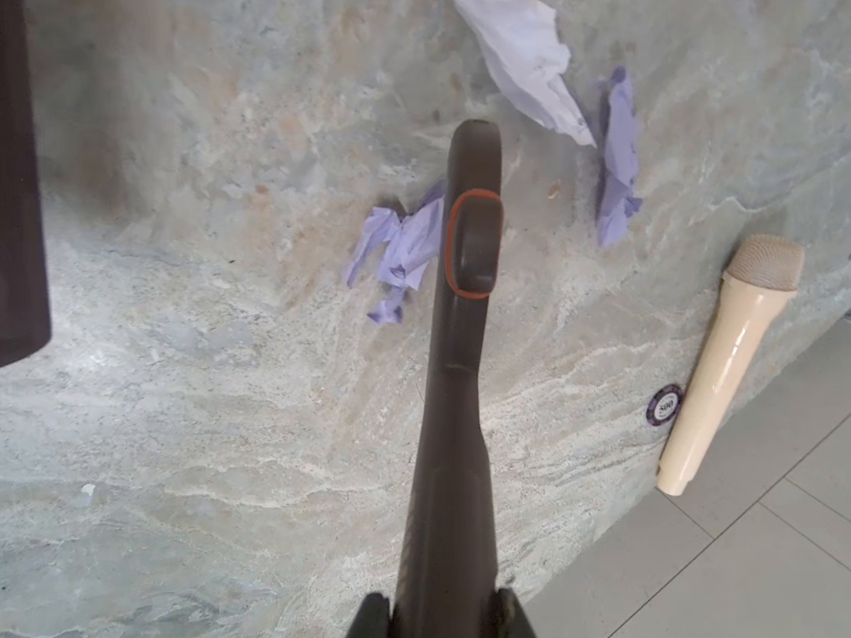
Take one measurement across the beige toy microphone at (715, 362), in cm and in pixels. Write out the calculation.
True size ≈ 21.3 cm
Opposite edges: (659, 463), (784, 239)
Size in pixels = √((784 − 659)² + (463 − 239)²) = 257 px
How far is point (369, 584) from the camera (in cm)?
36.2
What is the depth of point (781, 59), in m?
0.308
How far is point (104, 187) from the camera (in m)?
0.192
